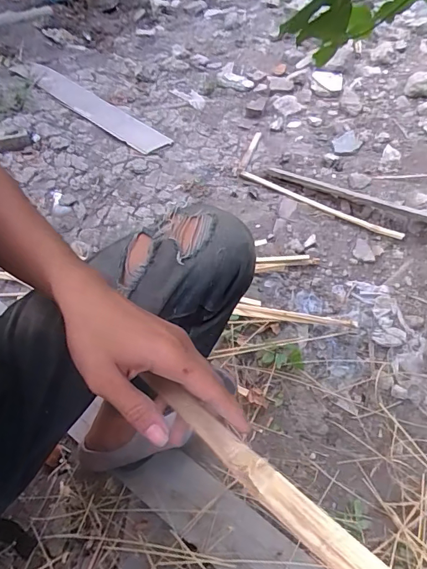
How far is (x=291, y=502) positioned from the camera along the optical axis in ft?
0.914

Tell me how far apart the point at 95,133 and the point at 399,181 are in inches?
37.60

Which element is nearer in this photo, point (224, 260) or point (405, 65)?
point (224, 260)

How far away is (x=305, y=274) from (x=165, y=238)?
66.4 cm

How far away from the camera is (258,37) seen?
172.7 cm

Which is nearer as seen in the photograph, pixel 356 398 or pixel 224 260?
pixel 224 260

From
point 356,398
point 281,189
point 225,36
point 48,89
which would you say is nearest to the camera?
point 356,398

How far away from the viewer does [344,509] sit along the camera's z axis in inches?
29.23

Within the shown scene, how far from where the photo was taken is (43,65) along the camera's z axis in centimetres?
163.9

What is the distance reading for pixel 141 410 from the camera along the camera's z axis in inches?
12.09

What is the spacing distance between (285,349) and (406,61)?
3.981ft

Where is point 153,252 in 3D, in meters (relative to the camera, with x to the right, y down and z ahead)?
(-0.067, -0.035, 0.470)

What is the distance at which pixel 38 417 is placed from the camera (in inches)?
19.45

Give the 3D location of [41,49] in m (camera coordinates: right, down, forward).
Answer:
(-0.724, -0.990, 1.790)

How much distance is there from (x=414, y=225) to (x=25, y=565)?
3.674 feet

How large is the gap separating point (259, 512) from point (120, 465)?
258 millimetres

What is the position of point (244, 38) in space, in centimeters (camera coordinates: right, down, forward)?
(12.5, -99.3, 171.8)

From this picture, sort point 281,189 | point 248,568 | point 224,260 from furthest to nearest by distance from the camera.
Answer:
point 281,189
point 248,568
point 224,260

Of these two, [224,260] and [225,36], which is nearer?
[224,260]

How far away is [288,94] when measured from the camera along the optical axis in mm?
1493

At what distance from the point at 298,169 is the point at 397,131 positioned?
1.169ft

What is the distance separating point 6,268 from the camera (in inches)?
15.86

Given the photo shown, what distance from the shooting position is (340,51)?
4.841 feet
